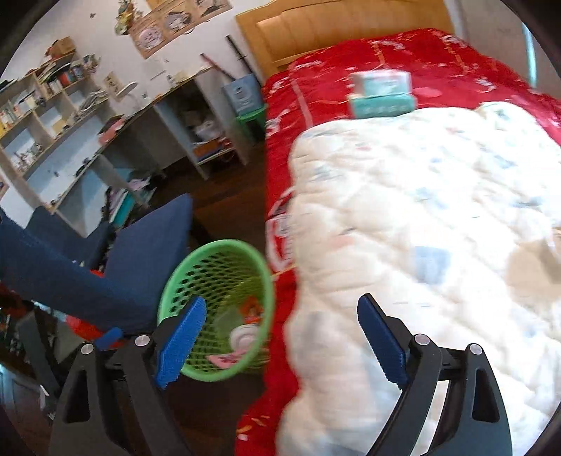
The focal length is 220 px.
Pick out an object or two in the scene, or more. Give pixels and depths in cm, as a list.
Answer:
- red bed cover [351, 60]: 80.4 cm
- white quilted blanket [438, 228]: 18.6 cm

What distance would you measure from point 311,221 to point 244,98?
4.972ft

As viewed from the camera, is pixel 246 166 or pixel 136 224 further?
pixel 246 166

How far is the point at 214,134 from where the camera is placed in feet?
4.520

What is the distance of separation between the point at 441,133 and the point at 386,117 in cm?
12.4

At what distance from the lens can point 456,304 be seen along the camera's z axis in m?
0.137

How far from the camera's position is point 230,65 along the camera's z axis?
1.255 metres

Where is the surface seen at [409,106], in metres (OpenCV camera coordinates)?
(0.293, -0.300, 0.355)

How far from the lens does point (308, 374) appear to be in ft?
0.561

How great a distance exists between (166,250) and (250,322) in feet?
0.961

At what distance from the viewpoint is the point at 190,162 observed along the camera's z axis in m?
1.910

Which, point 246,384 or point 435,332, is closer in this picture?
point 435,332

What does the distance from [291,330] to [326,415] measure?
9.8 centimetres

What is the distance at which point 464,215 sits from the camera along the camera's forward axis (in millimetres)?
187

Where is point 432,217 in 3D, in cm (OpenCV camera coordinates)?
(16.9, -2.3, 19.6)

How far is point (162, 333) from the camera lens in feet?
0.244

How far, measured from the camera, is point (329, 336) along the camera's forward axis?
0.172 m

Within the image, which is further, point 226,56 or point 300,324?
point 226,56
